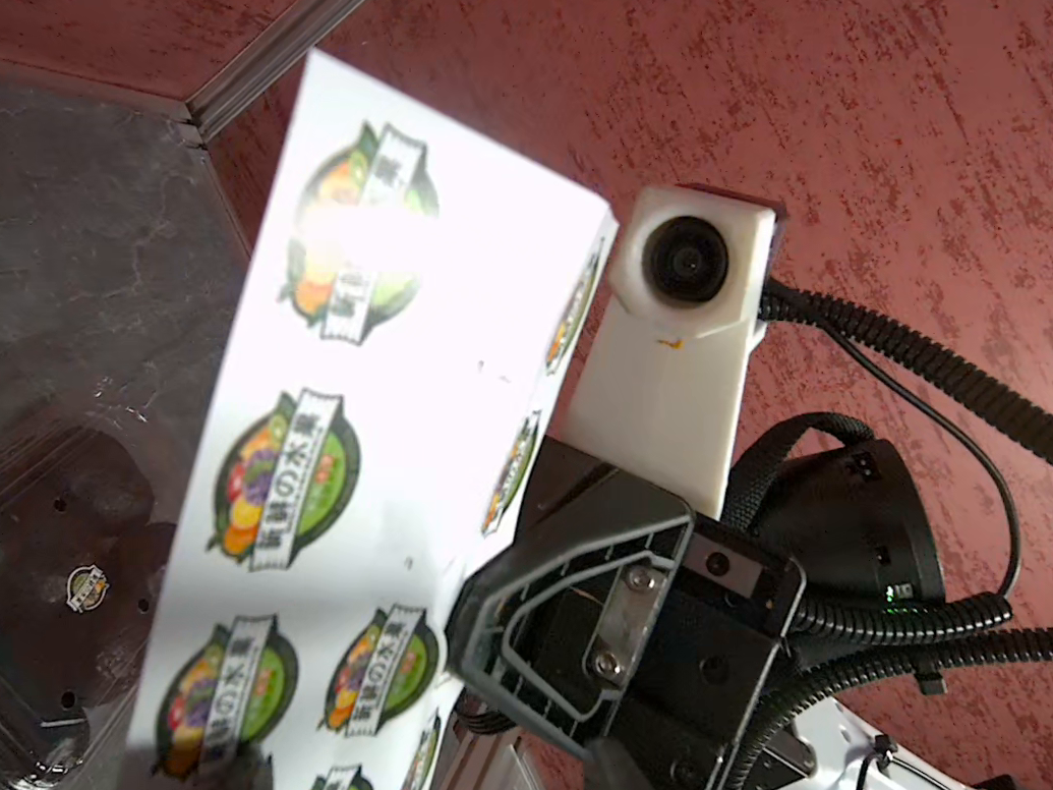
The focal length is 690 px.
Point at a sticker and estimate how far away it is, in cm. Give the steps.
Location: (365, 213)
Opposite edges: (296, 216), (419, 248)
Size in pixels = √((419 - 296)² + (248 - 216)²) = 127 px
Actual size ≈ 1.7 cm
Depth = focal length · actual size / size in pixels = 690 · 1.7 / 127 = 9.2 cm
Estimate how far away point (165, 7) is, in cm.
63.8
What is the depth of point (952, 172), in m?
0.573
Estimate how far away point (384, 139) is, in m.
0.085
